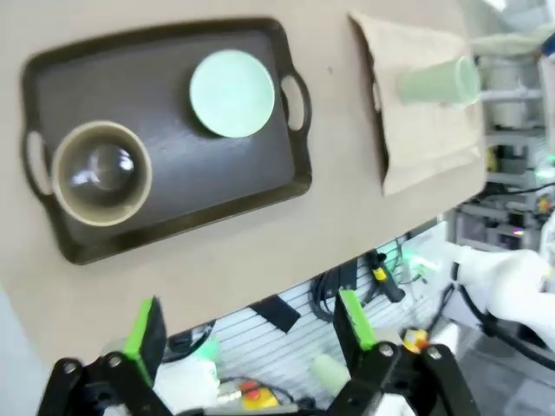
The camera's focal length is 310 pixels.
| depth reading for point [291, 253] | 532 millimeters |
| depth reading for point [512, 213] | 1766 millimeters |
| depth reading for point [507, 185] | 1876 millimeters |
